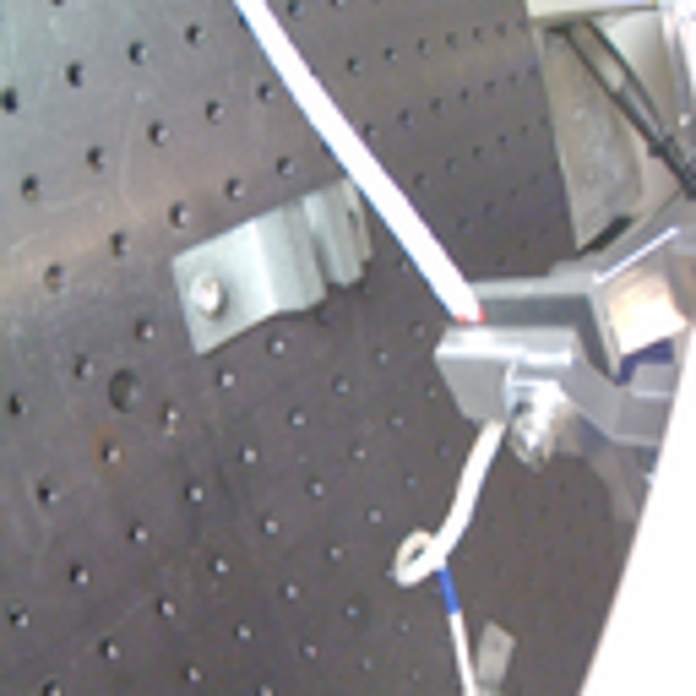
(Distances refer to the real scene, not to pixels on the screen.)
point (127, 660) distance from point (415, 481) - 14 cm
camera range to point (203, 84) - 20 cm
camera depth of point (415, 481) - 27 cm
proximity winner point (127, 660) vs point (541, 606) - point (127, 660)
